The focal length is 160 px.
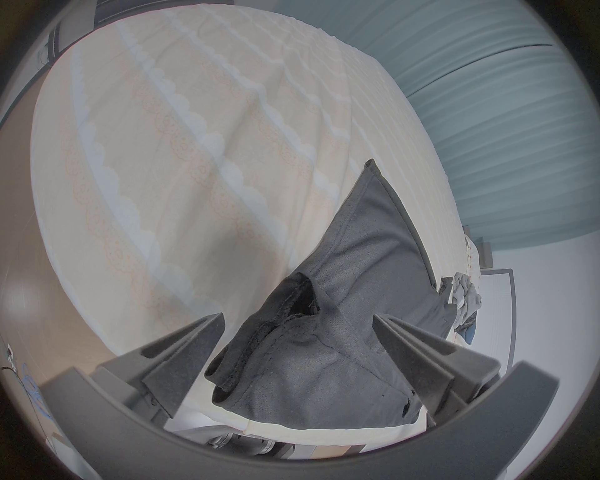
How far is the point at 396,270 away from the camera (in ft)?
0.685

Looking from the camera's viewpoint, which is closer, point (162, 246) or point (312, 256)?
point (162, 246)

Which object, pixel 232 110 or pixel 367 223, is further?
pixel 367 223

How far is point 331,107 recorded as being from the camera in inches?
7.48

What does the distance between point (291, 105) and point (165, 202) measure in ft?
0.539

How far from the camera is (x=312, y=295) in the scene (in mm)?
122

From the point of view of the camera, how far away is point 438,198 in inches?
18.75

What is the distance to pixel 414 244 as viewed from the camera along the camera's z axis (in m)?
0.254

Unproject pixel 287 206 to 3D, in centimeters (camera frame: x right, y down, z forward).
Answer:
(-1.0, -2.8, 13.4)

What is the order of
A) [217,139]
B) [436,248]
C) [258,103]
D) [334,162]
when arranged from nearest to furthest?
1. [217,139]
2. [258,103]
3. [334,162]
4. [436,248]

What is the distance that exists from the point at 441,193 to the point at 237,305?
2.694 feet

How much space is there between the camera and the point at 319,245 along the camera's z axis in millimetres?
142

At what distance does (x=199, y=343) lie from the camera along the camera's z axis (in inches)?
2.50

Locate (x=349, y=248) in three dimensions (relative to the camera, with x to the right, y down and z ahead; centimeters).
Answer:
(5.0, 0.9, 15.8)

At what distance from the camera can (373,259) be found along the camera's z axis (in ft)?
0.570

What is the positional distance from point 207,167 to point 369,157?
0.740 ft

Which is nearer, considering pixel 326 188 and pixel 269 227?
pixel 269 227

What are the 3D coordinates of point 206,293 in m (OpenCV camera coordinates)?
(-0.060, 0.035, 0.093)

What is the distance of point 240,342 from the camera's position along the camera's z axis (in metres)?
0.093

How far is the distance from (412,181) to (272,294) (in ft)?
1.274

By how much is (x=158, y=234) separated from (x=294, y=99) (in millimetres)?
199

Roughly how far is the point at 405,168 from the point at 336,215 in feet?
0.934

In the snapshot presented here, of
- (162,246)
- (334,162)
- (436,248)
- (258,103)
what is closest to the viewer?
(162,246)
